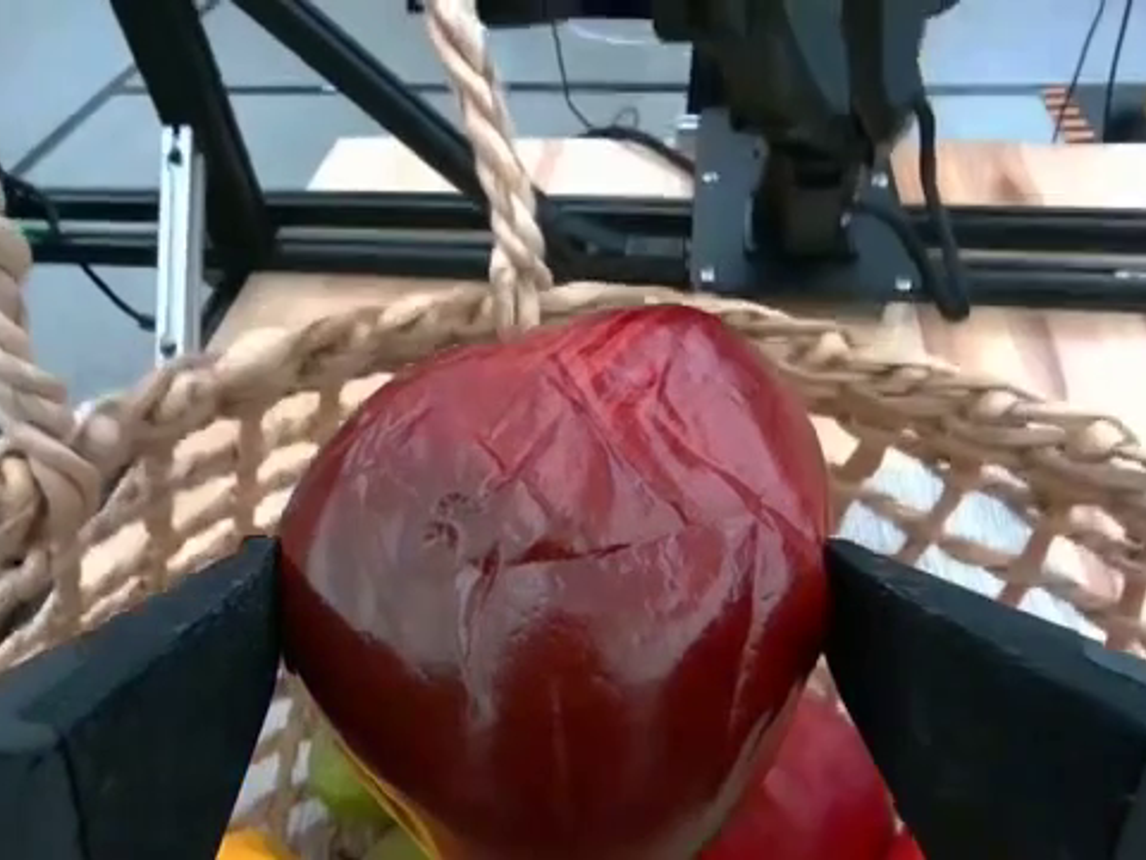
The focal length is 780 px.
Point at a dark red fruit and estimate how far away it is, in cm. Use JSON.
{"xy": [812, 815], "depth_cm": 19.8}
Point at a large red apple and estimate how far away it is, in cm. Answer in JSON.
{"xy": [552, 529], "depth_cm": 8.6}
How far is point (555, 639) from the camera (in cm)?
8.3
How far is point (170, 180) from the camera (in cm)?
46.0
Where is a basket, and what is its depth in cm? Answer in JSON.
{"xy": [1120, 512], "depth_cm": 17.1}
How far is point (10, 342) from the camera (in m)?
0.12
